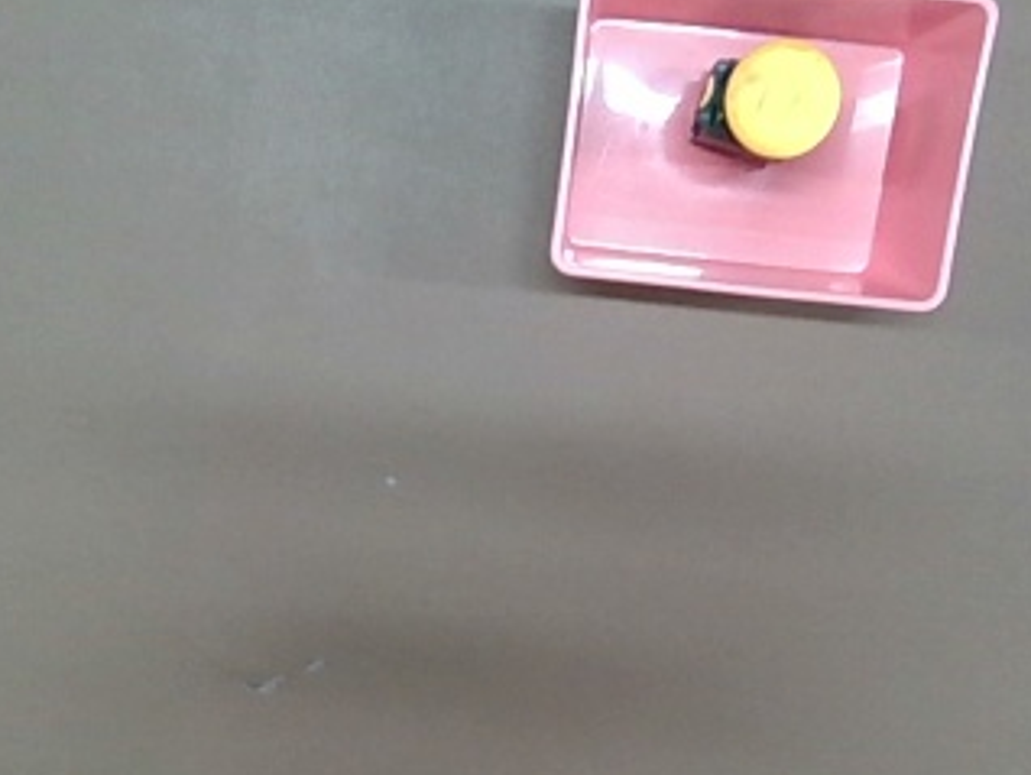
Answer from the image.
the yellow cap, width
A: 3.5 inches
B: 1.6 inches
B
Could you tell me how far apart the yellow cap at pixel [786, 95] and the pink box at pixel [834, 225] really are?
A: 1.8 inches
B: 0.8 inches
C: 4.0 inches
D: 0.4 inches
C
